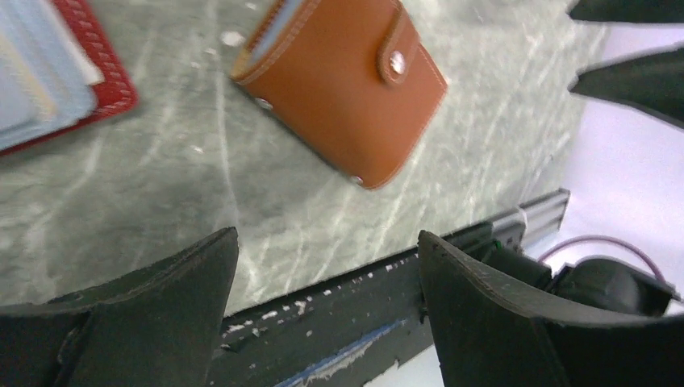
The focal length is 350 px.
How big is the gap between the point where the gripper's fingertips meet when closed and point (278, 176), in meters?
0.045

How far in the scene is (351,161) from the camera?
0.598 feet

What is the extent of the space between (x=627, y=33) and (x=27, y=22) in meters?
0.605

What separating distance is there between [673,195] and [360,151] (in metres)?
0.525

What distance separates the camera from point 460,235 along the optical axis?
0.336 m

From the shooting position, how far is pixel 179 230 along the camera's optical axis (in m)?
0.149

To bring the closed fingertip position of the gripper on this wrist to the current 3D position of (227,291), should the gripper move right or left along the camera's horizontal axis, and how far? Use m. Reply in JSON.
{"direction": "left", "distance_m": 0.038}

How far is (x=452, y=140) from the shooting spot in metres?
0.273

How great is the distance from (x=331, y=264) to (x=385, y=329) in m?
0.105

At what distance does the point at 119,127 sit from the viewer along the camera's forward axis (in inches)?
4.83

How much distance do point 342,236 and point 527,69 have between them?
246 mm

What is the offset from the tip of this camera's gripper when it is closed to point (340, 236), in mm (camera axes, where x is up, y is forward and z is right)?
(-8, 71, 6)

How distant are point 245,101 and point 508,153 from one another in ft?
0.962

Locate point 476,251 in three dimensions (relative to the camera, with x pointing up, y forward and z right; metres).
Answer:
(-0.056, 0.351, 0.137)

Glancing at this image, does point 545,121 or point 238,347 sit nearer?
point 238,347

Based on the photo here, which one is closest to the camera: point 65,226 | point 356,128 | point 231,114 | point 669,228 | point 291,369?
point 65,226

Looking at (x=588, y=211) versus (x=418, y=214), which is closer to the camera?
(x=418, y=214)

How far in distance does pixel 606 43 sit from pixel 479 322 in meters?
0.532

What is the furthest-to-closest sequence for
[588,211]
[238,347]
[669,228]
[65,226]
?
[588,211]
[669,228]
[238,347]
[65,226]

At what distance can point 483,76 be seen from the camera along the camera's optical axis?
273 millimetres

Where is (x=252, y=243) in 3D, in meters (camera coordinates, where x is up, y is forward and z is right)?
(-0.025, 0.177, -0.045)

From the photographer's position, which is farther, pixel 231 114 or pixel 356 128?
pixel 356 128

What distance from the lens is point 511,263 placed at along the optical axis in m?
0.339

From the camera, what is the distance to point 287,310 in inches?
8.22

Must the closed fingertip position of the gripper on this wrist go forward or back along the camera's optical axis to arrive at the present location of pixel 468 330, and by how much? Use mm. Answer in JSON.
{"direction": "back", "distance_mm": 60}

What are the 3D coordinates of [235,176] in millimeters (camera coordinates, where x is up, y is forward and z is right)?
(9, 159, -48)

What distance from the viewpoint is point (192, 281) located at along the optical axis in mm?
104
